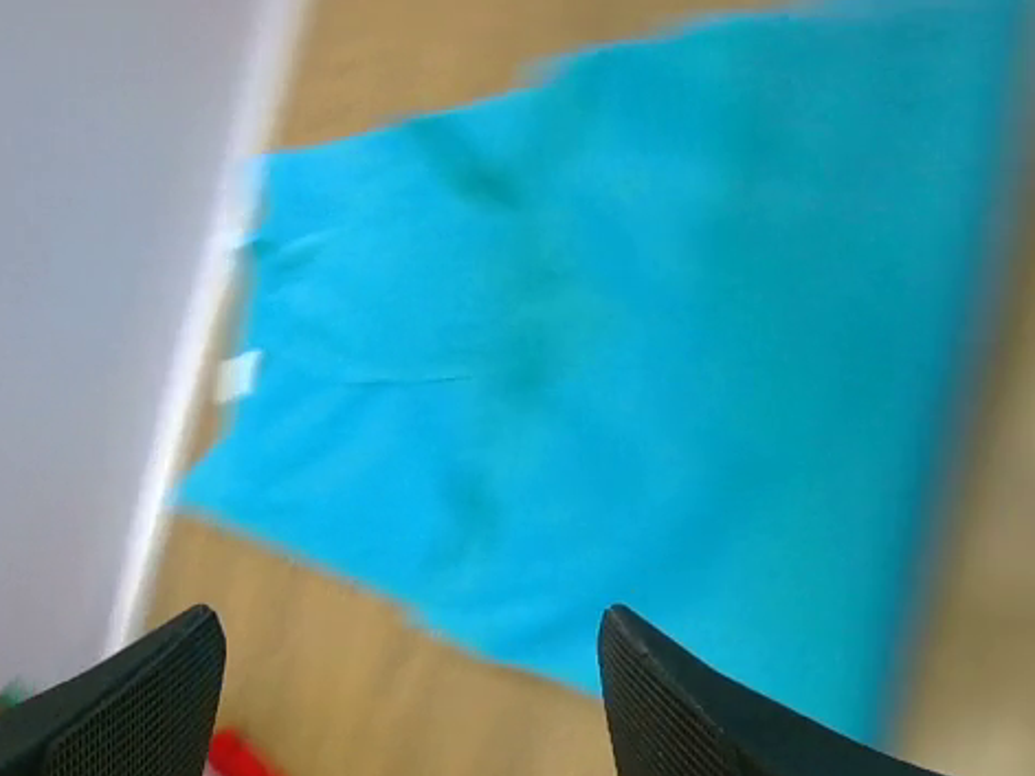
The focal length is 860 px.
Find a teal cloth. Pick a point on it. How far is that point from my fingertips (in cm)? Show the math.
Where the fingertips would meet: pixel (406, 624), depth ≈ 14.9 cm
Teal cloth: pixel (625, 330), depth ≈ 33.1 cm
Ahead = object depth - fingertip depth = 33.1 - 14.9 = 18.2 cm
Right of the fingertips ≈ 7.7 cm
Down from the fingertips ≈ -9.0 cm
Straight-line distance = √(ahead² + right² + down²) = √(18.2² + 7.7² + (-9.0)²) = 21.7 cm
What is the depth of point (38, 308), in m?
0.50
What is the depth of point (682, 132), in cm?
32.6
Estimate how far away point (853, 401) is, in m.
0.27
